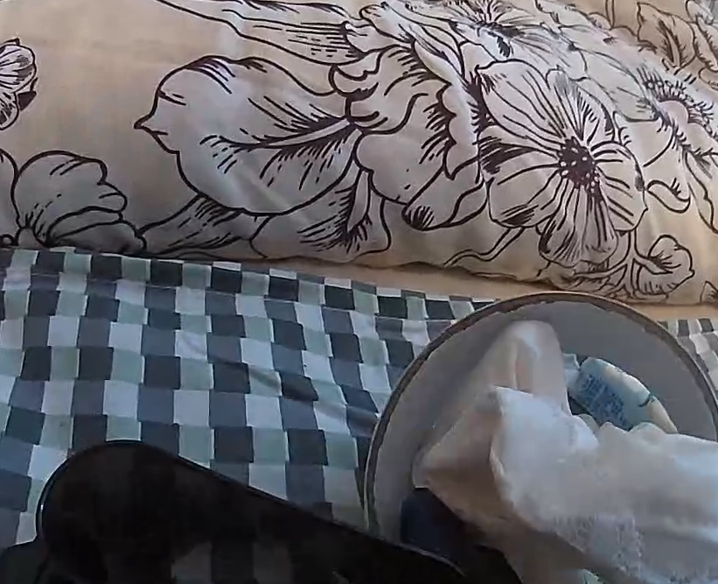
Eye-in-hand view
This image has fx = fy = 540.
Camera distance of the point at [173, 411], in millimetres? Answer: 130 mm, roughly.
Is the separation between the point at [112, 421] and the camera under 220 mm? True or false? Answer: true
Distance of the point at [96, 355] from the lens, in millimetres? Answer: 135 mm, roughly.
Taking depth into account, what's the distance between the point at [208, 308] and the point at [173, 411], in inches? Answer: approx 1.5 in
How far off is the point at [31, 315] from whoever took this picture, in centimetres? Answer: Maybe 13.8 cm.
